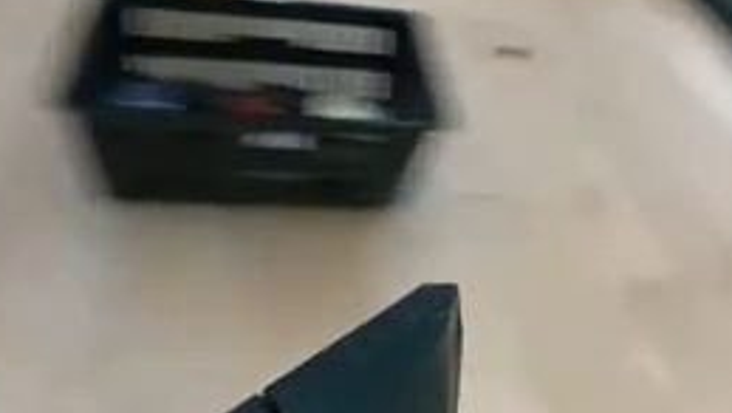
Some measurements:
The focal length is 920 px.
In camera coordinates, pixel (405,383) has a depth of 8.1 cm.
Looking at pixel (682,24) and pixel (569,315), what sits nearer the lens is pixel (569,315).
From the viewpoint of this photo, pixel (4,117) is 45.2 cm away.
The distance from the camera to pixel (1,193) is 40.6 cm.
Relative to the camera, pixel (204,176) sits at a depth of 39.6 cm.
In this image, the depth of pixel (100,335) is roughly 34.7 cm.
The distance of pixel (1,193) from pixel (100,335) is about 9.5 cm.
